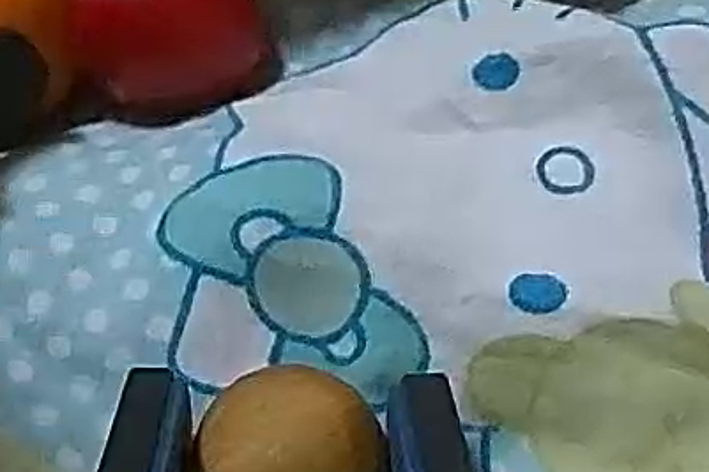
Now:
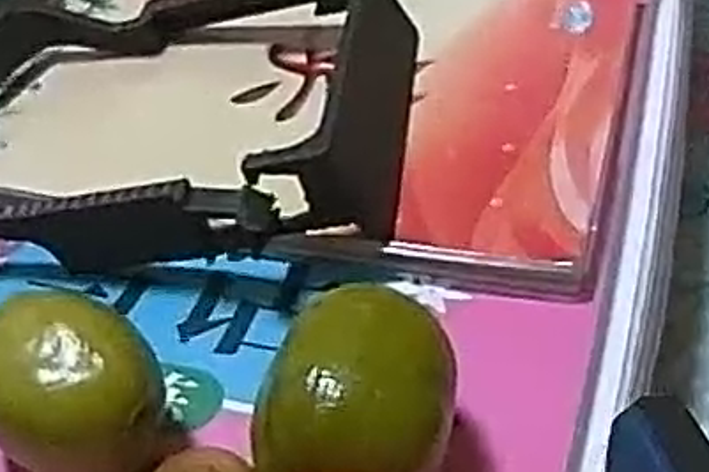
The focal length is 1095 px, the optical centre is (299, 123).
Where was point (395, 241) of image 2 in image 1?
out of view
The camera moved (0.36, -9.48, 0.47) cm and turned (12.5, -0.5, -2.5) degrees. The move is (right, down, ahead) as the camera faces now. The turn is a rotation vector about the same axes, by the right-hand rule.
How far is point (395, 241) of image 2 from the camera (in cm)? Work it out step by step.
Same point in image 1: out of view, so can't triangulate
Depth ~ 27.1 cm
